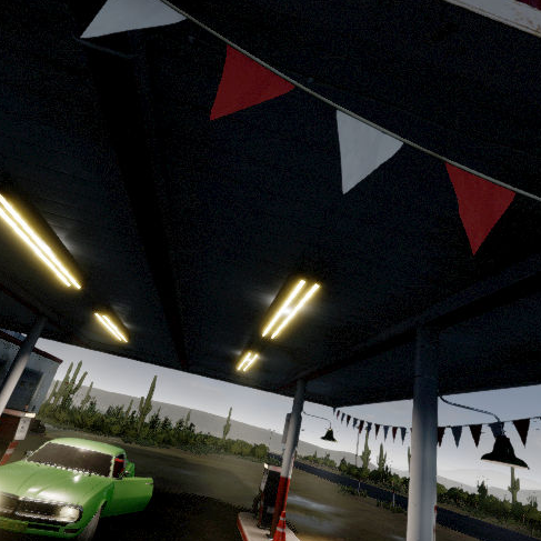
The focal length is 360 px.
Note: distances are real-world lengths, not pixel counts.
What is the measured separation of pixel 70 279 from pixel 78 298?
2145mm

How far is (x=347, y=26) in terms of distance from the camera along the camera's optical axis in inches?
60.2

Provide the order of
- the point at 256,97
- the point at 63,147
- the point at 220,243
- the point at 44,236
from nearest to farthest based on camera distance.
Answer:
the point at 256,97, the point at 63,147, the point at 220,243, the point at 44,236

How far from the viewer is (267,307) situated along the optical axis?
582 centimetres

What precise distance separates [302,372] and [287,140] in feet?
27.2

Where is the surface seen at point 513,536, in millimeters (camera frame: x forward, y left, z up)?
(19583, -13951, -15207)

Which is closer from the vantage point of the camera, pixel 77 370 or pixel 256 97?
pixel 256 97

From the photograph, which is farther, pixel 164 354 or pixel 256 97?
pixel 164 354

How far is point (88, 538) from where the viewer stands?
596 cm

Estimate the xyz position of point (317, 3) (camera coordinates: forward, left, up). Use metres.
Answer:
(1.48, -0.19, 1.09)

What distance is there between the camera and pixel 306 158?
268 cm

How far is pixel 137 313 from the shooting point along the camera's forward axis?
8.06m

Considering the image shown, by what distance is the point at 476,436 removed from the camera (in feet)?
20.1

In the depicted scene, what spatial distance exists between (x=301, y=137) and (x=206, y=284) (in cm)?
343

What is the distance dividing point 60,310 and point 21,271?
2.80 meters

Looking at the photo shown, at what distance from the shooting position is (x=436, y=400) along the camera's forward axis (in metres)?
4.14

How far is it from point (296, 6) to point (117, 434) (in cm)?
4934

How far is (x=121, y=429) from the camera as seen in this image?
139ft

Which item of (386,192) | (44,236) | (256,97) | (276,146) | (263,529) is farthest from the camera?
(263,529)

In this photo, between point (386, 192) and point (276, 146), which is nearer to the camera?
point (276, 146)

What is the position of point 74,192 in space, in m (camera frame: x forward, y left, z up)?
(3.86, 2.07, 0.82)

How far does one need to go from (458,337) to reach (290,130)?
14.2ft

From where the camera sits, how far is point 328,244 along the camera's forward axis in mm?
3700
